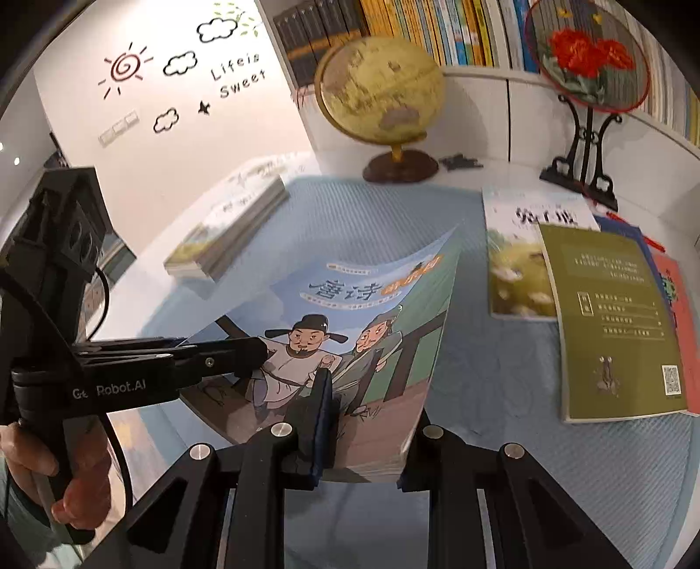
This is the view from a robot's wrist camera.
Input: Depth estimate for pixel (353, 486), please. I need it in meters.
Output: ~0.167 m
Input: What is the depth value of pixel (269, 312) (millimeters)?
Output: ~196 mm
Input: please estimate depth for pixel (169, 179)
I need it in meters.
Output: ~1.173 m
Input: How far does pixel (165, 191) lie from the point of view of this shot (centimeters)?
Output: ~118.4 cm
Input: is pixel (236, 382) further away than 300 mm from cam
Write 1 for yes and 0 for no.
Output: 0
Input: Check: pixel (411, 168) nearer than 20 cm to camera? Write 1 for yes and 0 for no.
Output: 0
